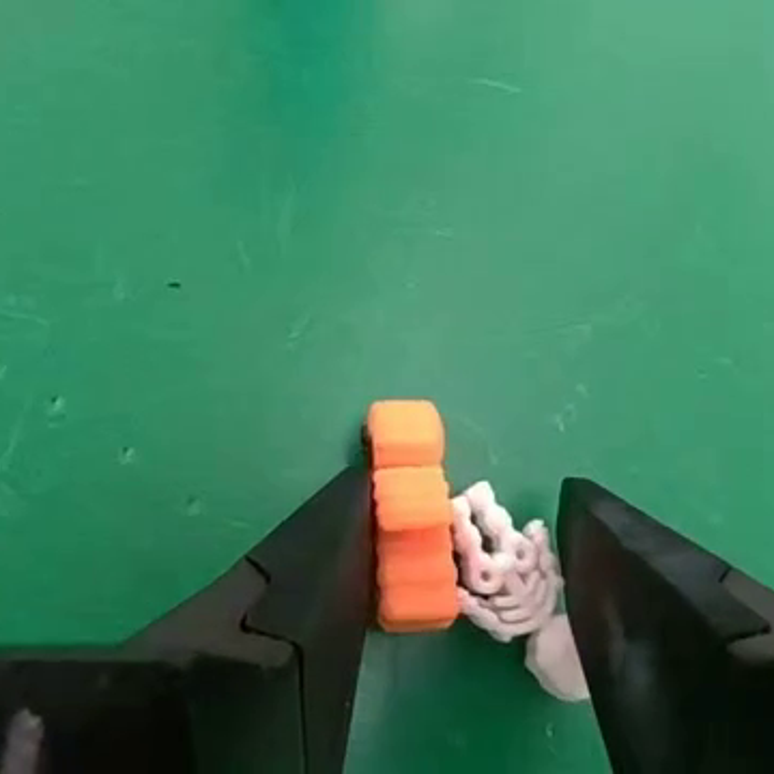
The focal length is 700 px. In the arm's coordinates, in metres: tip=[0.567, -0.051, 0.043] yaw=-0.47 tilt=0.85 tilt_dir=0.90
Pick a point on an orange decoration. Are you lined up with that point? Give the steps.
Orange decoration: pixel (407, 517)
Spot straight below the gripper: (454, 507)
Error right in the image ≈ -0.009 m
Error up in the image ≈ -0.005 m
Image right, in the arm's axes = (cos(yaw), sin(yaw)) = (cos(-0.47), sin(-0.47)) = (0.892, -0.453)
Image up, in the arm's axes = (-sin(yaw), cos(yaw)) = (0.453, 0.892)
Move = error right · image right + error up · image up = -0.009 · (0.892, -0.453) + (-0.005) · (0.453, 0.892) = (-0.010, 0.000) m
Target = tip + move = (0.567, -0.051) + (-0.010, 0.000) = (0.557, -0.051) m
Length of the move = √((-0.010)² + 0.000²) = 0.010 m
Lined up (within 0.02 m)? 0.010 < 0.02, so yes
